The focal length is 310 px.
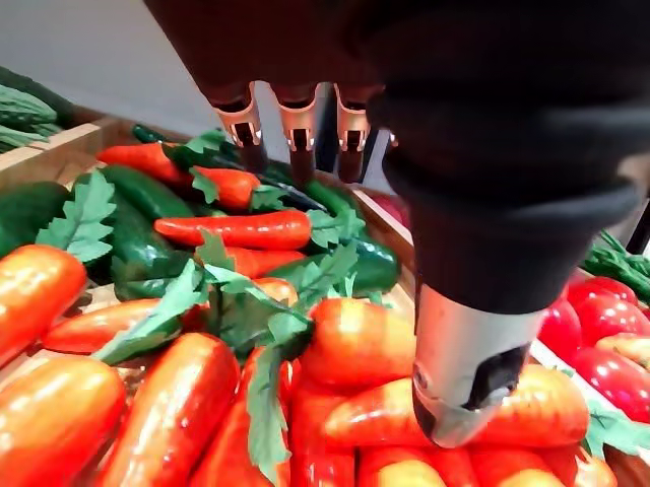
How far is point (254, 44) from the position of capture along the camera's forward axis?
74 millimetres

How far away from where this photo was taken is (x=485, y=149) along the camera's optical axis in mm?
48

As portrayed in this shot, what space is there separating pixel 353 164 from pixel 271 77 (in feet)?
0.385

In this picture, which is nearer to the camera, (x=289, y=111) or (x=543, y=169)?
(x=543, y=169)

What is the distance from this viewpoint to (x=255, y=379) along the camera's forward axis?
14.2 cm

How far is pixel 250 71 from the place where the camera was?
84mm

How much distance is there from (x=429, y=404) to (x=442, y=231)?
0.176 ft

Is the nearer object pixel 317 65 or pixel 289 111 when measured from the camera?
pixel 317 65

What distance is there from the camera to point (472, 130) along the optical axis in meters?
0.048

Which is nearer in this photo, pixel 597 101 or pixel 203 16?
pixel 597 101

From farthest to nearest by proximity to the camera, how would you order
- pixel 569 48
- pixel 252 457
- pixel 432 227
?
pixel 252 457
pixel 432 227
pixel 569 48

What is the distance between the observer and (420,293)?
0.078 m

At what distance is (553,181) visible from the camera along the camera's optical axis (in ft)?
0.162

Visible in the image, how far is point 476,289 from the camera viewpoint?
6.1 cm

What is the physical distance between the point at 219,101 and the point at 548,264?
0.117 m

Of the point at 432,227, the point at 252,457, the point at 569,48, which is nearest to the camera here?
the point at 569,48

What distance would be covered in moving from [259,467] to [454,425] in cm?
7.7

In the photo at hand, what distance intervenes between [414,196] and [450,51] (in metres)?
0.024

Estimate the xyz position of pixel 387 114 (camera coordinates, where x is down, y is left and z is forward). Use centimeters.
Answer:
(-2.6, -1.0, 5.8)

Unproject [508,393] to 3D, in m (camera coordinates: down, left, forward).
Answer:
(0.034, -0.042, 0.074)

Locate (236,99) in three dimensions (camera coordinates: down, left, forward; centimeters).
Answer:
(-6.0, 3.9, 12.0)

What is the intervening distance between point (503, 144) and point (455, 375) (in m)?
0.055

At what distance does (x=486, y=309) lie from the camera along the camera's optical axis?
6.3cm
